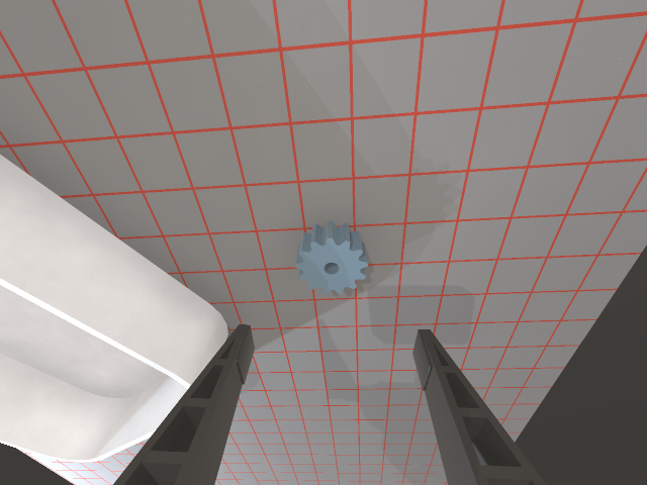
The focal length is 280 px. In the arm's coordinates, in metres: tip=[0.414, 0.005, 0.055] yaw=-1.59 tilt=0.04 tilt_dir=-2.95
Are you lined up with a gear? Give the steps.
Gear: at (332, 253)
Where the gripper would land: (333, 259)
Offset right in the image ≈ 0.000 m
Offset up in the image ≈ 0.005 m
Image right, in the arm's axes = (cos(yaw), sin(yaw)) = (cos(-1.59), sin(-1.59)) = (-0.019, -1.000)
Image up, in the arm's axes = (-sin(yaw), cos(yaw)) = (1.000, -0.019)
Move = offset right · image right + offset up · image up = 0.000 · (-0.019, -1.000) + 0.005 · (1.000, -0.019) = (0.005, 0.000) m
Goal = tip + move = (0.414, 0.005) + (0.005, 0.000) = (0.419, 0.005) m
Length of the move = √(0.005² + 0.000²) = 0.005 m
Lined up (within 0.02 m)? 0.005 < 0.02, so yes
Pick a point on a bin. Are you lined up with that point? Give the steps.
Bin: at (105, 297)
Where the gripper would land: (333, 259)
Offset right in the image ≈ -0.146 m
Offset up in the image ≈ -0.018 m
Image right, in the arm's axes = (cos(yaw), sin(yaw)) = (cos(-1.59), sin(-1.59)) = (-0.019, -1.000)
Image up, in the arm's axes = (-sin(yaw), cos(yaw)) = (1.000, -0.019)
Move = offset right · image right + offset up · image up = -0.146 · (-0.019, -1.000) + (-0.018) · (1.000, -0.019) = (-0.015, 0.146) m
Goal = tip + move = (0.414, 0.005) + (-0.015, 0.146) = (0.399, 0.151) m
Length of the move = √((-0.015)² + 0.146²) = 0.147 m
Lined up (within 0.02 m)? 0.147 ≥ 0.02, so no
